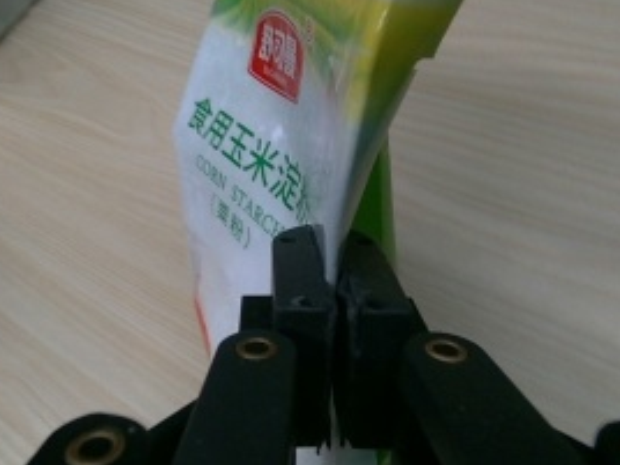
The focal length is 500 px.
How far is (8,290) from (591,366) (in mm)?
285

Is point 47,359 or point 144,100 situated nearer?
point 47,359

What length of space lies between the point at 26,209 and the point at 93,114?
0.241ft

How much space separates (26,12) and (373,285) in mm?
415

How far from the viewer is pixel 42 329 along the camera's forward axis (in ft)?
0.833

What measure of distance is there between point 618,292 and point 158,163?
0.764 feet

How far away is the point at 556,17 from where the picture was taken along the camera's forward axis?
273 millimetres

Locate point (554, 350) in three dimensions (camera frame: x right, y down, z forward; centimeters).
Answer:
(9.5, 4.6, 20.6)

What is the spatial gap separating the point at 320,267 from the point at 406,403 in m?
0.029

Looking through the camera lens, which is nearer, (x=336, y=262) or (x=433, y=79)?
(x=336, y=262)

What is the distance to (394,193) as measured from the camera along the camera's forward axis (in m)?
0.248

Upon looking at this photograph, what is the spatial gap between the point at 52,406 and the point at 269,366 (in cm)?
21.8

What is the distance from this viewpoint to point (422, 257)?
0.232 meters

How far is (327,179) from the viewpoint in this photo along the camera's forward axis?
0.295 ft

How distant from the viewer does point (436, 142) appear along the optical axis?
25.6cm

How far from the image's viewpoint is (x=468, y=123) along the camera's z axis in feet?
0.841

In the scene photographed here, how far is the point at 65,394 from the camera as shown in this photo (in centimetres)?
23.6

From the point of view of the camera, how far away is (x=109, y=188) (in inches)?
11.20

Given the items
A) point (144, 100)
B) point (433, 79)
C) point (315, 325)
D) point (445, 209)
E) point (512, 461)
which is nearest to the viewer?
point (512, 461)

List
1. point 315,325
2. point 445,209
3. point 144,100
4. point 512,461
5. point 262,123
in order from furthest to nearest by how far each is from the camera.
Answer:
point 144,100
point 445,209
point 262,123
point 315,325
point 512,461

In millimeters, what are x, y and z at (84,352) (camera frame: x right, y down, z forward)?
(-113, 60, 244)

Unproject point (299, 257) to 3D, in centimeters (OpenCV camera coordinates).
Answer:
(-0.2, 0.5, 9.1)

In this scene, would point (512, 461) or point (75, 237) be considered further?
point (75, 237)
